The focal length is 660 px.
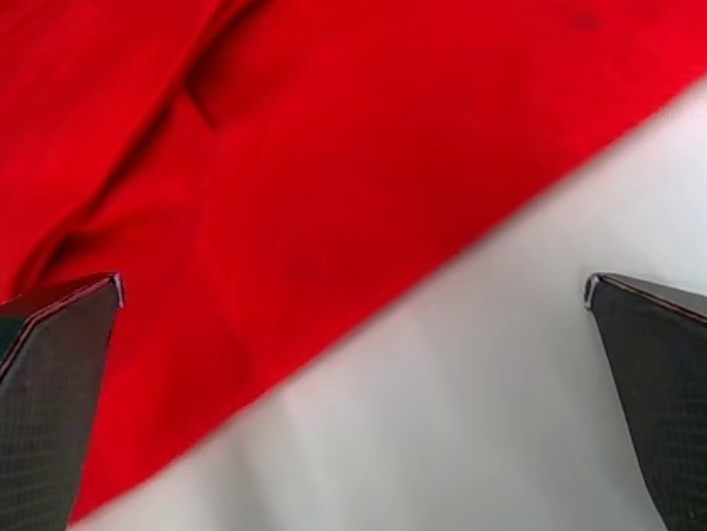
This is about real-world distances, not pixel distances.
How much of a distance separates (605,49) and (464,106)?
24mm

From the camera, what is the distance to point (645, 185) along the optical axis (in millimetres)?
101

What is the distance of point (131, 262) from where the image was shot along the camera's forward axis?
14.7cm

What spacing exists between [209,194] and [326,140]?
3.0 cm

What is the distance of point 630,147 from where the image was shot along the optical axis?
0.10 m

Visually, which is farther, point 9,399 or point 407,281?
point 407,281

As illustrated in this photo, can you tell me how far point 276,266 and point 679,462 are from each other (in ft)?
0.25

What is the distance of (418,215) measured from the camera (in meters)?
0.12

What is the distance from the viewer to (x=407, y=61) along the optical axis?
11.9 cm

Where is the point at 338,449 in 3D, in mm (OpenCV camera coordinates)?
(-3, 34, 125)

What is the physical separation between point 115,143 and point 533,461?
106mm

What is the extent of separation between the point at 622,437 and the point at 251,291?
71mm

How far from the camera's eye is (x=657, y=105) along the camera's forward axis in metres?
0.10

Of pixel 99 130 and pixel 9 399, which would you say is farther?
pixel 99 130

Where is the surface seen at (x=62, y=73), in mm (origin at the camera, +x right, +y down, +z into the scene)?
(-74, -49, 160)

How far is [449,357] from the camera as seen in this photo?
11.5cm

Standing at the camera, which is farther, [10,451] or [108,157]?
[108,157]

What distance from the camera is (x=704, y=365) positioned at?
74 mm

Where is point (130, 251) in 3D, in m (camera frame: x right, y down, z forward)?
(-0.051, -0.003, 0.148)

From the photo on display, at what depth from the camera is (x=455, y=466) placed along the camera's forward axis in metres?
0.11
